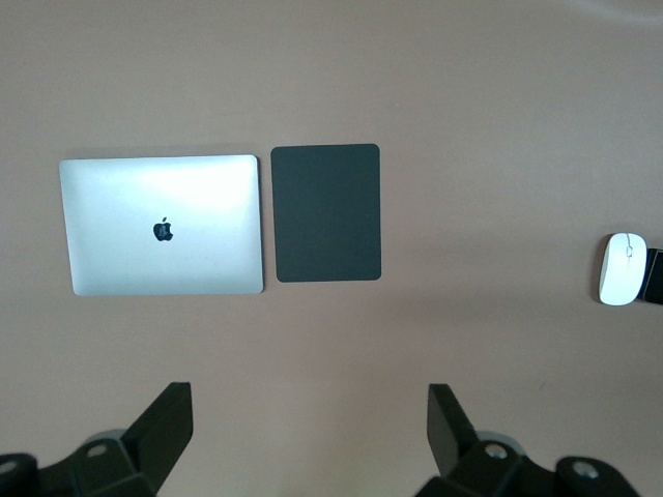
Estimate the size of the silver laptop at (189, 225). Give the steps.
Real span ≈ 30.4 cm
Edges: (67, 228), (259, 224)
Span in the image = √((259 - 67)² + (228 - 224)²) = 192 px
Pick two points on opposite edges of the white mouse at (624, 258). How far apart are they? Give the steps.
Real span ≈ 11.2 cm
Edges: (617, 305), (629, 233)
Span in the image = √((629 - 617)² + (305 - 233)²) = 73 px
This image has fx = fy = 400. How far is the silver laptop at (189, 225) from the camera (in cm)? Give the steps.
Depth = focal length × real span / span in the image = 400 × 30.4 / 192 = 63.3 cm
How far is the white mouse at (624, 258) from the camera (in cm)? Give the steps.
Depth = focal length × real span / span in the image = 400 × 11.2 / 73 = 61.4 cm
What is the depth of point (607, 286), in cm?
61.1
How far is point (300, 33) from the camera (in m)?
0.583
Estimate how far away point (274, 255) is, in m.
0.628
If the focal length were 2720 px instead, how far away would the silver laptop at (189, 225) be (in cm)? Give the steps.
Depth = focal length × real span / span in the image = 2720 × 30.4 / 192 = 430.7 cm
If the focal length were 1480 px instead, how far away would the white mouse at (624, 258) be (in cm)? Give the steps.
Depth = focal length × real span / span in the image = 1480 × 11.2 / 73 = 227.1 cm
